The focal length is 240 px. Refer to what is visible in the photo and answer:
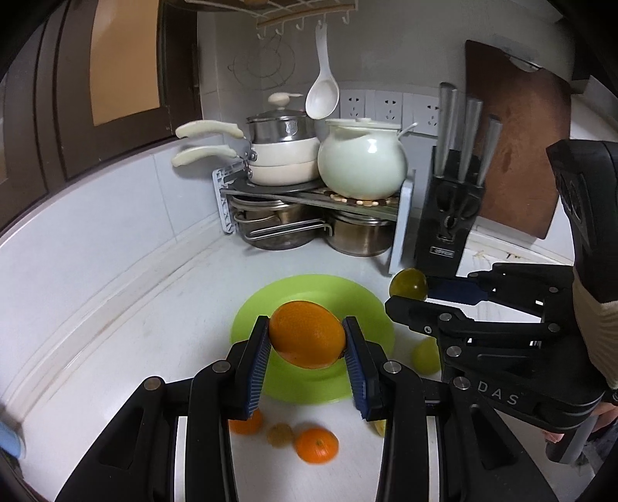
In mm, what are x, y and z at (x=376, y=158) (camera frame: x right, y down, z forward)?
(103, -151, 315)

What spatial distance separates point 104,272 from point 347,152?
46.3 cm

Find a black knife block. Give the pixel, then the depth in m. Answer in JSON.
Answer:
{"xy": [448, 216], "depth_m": 0.313}

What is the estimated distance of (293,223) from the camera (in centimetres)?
44.8

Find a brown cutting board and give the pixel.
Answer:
(518, 139)

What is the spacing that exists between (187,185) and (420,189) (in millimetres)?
520

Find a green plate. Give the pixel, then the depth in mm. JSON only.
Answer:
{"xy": [267, 301], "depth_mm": 359}

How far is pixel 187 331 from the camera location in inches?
12.94

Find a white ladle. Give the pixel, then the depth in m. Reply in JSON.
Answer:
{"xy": [323, 97], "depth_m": 0.373}

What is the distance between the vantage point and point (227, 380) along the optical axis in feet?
0.234

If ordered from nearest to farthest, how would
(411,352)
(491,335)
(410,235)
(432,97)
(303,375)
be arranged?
(491,335) → (303,375) → (411,352) → (432,97) → (410,235)

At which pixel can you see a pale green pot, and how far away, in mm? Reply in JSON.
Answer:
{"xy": [361, 162], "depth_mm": 322}

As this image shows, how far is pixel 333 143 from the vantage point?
1.090ft

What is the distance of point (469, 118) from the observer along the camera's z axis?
0.196 metres

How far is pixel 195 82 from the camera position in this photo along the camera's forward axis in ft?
1.303

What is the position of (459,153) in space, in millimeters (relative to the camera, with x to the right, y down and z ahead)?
(206, -145, 246)

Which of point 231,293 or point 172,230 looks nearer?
point 231,293

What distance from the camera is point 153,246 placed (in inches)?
16.04

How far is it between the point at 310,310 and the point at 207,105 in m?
0.574

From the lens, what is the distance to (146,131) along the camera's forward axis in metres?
0.360

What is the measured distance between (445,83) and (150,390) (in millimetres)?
360

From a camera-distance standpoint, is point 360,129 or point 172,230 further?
point 172,230
